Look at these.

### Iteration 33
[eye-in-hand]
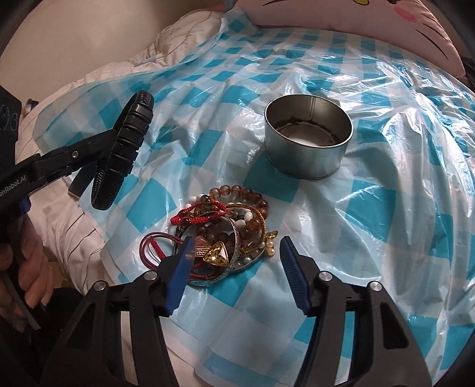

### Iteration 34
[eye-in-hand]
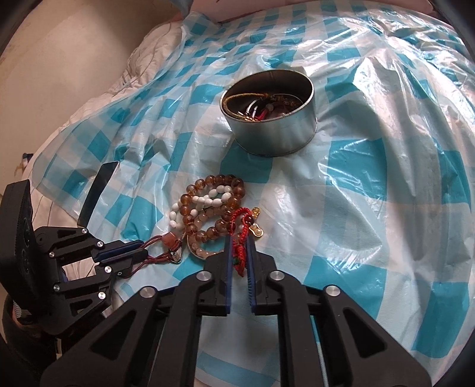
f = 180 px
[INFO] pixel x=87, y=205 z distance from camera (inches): 11.6
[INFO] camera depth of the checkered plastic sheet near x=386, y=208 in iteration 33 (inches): 5.5
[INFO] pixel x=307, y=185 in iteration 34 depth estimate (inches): 5.6
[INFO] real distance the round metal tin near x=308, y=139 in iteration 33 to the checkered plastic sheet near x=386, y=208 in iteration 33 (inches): 5.0
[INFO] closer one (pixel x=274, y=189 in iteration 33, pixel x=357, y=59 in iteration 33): pixel x=274, y=189 in iteration 33
